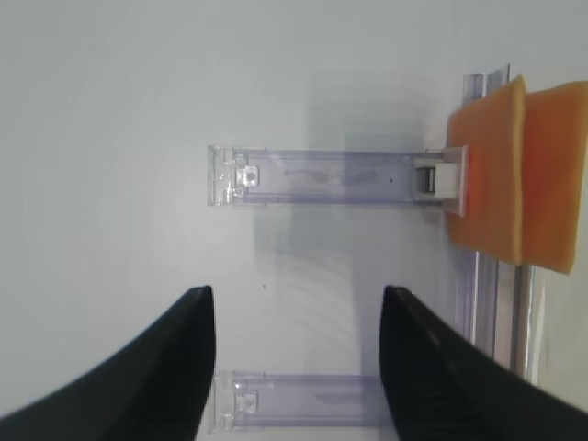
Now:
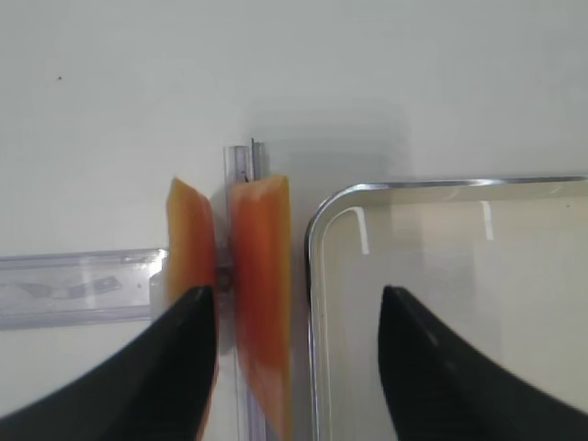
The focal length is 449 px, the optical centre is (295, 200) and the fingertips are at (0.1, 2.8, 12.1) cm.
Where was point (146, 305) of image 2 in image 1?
[396, 196]
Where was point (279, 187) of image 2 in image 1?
[579, 90]
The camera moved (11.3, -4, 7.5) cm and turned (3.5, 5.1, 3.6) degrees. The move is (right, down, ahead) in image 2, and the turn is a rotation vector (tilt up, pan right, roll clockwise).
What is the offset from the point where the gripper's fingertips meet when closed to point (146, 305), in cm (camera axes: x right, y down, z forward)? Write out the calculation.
In image 1: (396, 196)
Lens distortion: small
Corrected for the turn = (396, 196) rotated by (-3.5, -5.1, -3.6) degrees = (355, 218)
Parallax in x = 355 − 146 = 209 px
Pixels from centre = 355 − 295 = 60 px
Depth = (focal length × move right − pixels from centre × move ahead) ÷ parallax = (449 × 11.3 − 60 × 7.5) ÷ 209 = (5073.7 − 450) ÷ 209 = 4623.7 ÷ 209 = 22.1 cm
Right of the camera = (x − centre x) × depth ÷ focal length = (146 − 295) × 22.1 ÷ 449 = -7.3 cm
Down from the camera = (y − centre y) × depth ÷ focal length = (305 − 200) × 22.1 ÷ 449 = 5.2 cm
From the fingertips = (right, down, depth) − fingertips = (-7.3, 5.2, 22.1) − (0.1, 2.8, 12.1) = (-7.4, 2.4, 10.0) cm
Between the fingers? no
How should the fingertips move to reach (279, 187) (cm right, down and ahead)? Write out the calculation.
In image 1: (579, 90)
Lens distortion: small
Corrected for the turn = (579, 90) rotated by (-3.5, -5.1, -3.6) degrees = (517, 108)
Parallax in x = 517 − 279 = 238 px
Pixels from centre = 517 − 295 = 222 px
Depth = (focal length × move right − pixels from centre × move ahead) ÷ parallax = (449 × 11.3 − 222 × 7.5) ÷ 238 = (5073.7 − 1665) ÷ 238 = 3408.7 ÷ 238 = 14.3 cm
Right of the camera = (x − centre x) × depth ÷ focal length = (279 − 295) × 14.3 ÷ 449 = -0.5 cm
Down from the camera = (y − centre y) × depth ÷ focal length = (187 − 200) × 14.3 ÷ 449 = -0.4 cm
From the fingertips = (right, down, depth) − fingertips = (-0.5, -0.4, 14.3) − (0.1, 2.8, 12.1) = (-0.6, -3.2, 2.2) cm
Between the fingers? no
